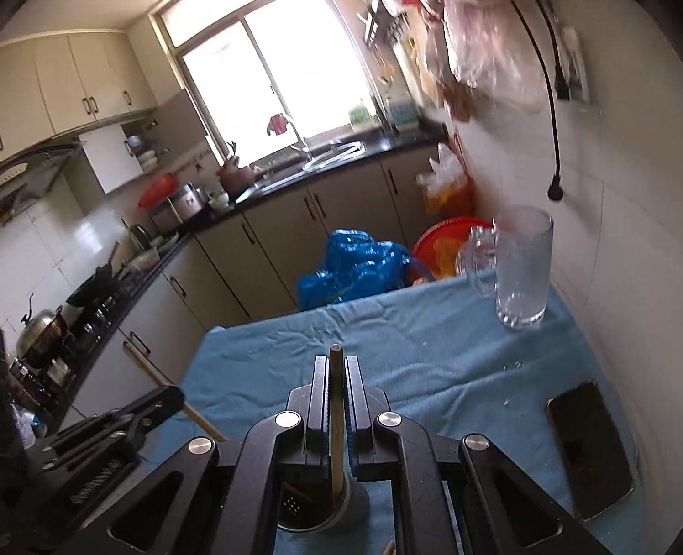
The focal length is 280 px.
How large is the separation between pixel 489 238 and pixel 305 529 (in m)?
0.366

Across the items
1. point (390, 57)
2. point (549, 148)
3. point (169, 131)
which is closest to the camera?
point (549, 148)

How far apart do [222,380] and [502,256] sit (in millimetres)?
491

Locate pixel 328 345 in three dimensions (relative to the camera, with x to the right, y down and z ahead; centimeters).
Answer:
(-2.1, 11.0, 44.6)

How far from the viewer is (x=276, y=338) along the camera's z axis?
502mm

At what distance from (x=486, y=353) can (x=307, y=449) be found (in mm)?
333

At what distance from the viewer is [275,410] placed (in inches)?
14.59

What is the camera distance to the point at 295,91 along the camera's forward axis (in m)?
1.531

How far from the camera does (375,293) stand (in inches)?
25.75

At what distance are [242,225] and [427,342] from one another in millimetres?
1269

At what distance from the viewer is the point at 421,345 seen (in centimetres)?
38.2

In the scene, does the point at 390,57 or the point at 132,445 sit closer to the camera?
the point at 132,445

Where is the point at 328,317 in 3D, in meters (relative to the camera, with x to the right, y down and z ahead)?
(-0.022, 0.072, 0.499)

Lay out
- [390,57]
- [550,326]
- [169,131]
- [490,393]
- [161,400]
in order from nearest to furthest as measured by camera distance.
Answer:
1. [161,400]
2. [490,393]
3. [550,326]
4. [390,57]
5. [169,131]

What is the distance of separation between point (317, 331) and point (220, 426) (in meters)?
0.233

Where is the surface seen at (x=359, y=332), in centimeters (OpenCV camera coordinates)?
(2.9, 8.8, 44.6)

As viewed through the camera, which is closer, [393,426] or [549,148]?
[393,426]

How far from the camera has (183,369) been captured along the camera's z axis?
113.0 cm

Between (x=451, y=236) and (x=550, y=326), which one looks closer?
(x=550, y=326)

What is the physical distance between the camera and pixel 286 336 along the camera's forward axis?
1.634ft

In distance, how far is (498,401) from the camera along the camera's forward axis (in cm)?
26.8

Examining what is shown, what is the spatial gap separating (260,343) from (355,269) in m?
0.324

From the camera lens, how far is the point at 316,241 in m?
1.447
